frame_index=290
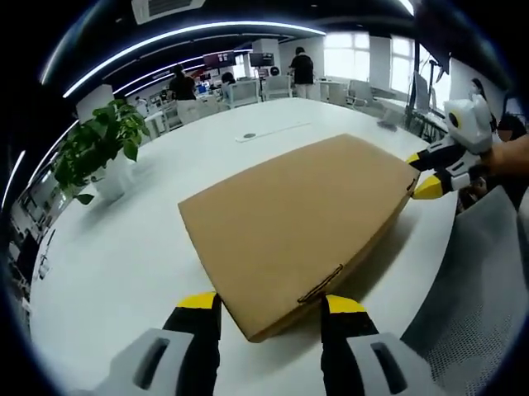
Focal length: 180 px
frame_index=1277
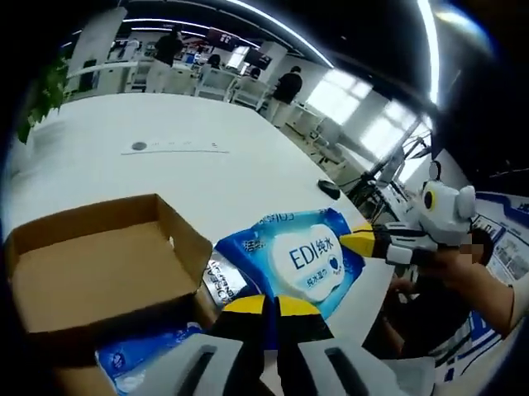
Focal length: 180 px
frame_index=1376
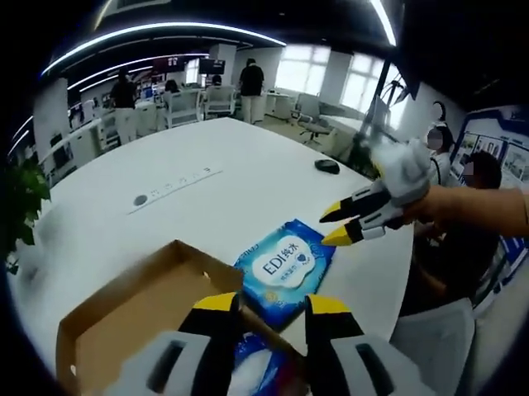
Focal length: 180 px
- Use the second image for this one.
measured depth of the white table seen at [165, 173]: 0.29 m
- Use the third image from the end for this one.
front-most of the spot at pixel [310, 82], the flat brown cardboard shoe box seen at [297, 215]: the flat brown cardboard shoe box seen at [297, 215]
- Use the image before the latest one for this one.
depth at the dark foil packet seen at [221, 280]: 0.22 m
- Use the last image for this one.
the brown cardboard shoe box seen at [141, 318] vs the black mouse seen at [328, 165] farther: the black mouse
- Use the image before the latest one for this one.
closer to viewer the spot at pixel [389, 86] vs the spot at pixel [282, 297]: the spot at pixel [282, 297]
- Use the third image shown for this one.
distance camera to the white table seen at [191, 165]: 0.49 m
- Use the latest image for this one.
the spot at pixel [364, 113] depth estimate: 3.16 m
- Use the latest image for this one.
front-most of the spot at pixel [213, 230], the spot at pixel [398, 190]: the spot at pixel [398, 190]
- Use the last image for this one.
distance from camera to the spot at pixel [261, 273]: 0.24 m
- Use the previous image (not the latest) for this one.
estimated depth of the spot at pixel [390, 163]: 0.69 m
